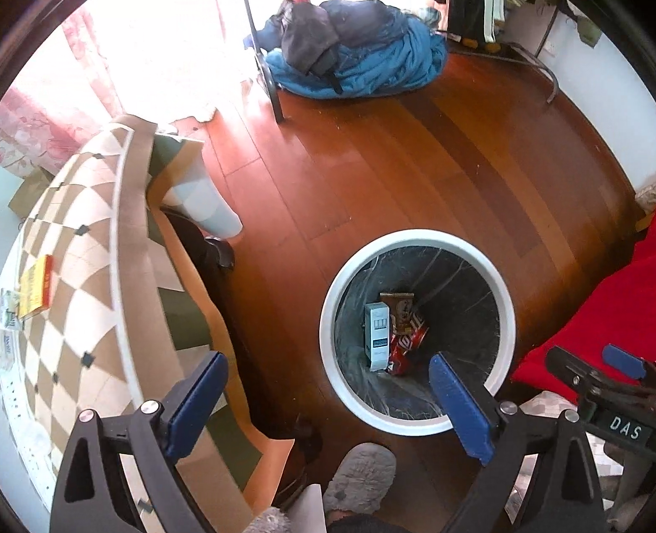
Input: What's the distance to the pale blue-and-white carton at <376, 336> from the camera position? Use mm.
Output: 446
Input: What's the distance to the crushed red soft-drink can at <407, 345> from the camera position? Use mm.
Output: 461
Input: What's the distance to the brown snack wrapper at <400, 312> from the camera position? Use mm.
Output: 465
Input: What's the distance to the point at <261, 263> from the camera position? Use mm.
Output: 604
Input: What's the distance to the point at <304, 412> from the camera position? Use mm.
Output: 505
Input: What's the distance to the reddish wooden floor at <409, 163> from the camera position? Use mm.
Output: 656
